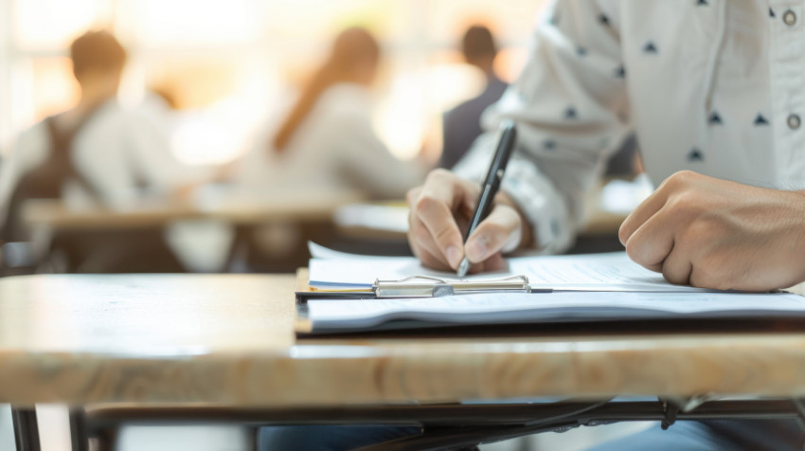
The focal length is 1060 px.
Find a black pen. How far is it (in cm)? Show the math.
Location: (491, 182)
Edges: (460, 277), (513, 121)
Size in the image = √((513 - 460)² + (277 - 121)²) = 165 px
Physical size ≈ 13.5 cm
Depth = focal length × physical size / size in the image = 1060 × 13.5 / 165 = 86.7 cm
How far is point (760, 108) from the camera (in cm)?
93.2
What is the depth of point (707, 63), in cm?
96.7
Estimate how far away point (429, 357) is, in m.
0.556
